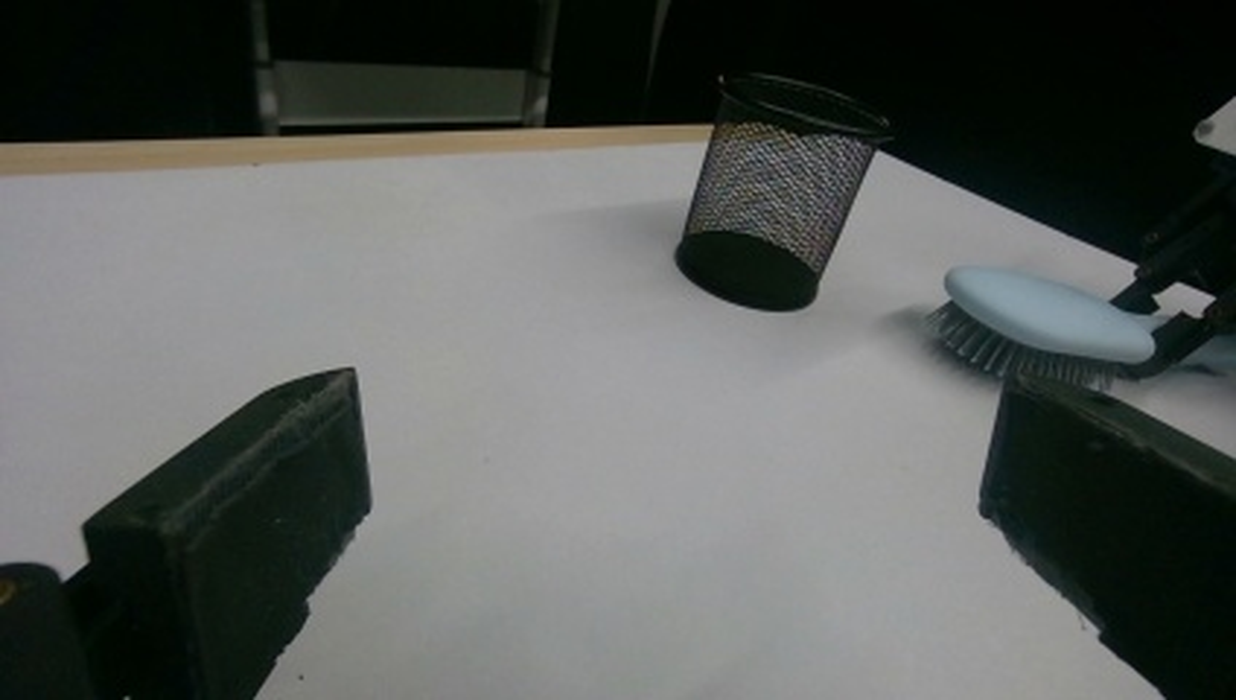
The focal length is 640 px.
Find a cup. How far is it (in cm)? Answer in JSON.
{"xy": [797, 138], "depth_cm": 28.4}
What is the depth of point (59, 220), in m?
0.272
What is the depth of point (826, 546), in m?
0.214
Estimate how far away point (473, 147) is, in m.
0.461
